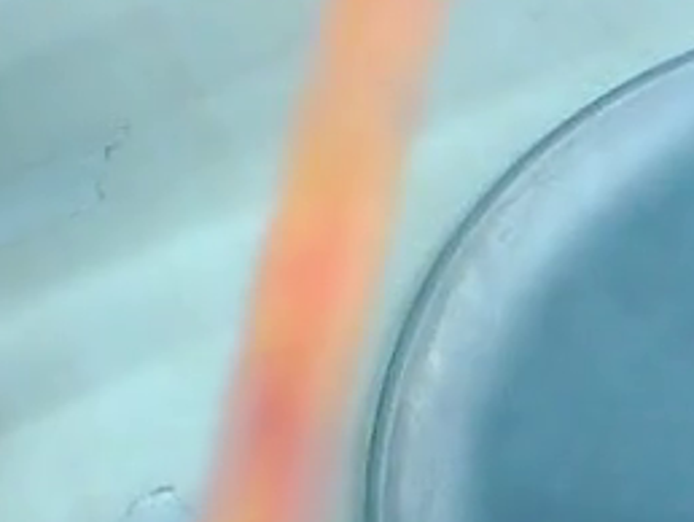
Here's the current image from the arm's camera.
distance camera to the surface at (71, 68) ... 38.1 centimetres.
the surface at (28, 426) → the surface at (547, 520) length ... 12.7 centimetres.
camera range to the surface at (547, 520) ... 30.3 centimetres.
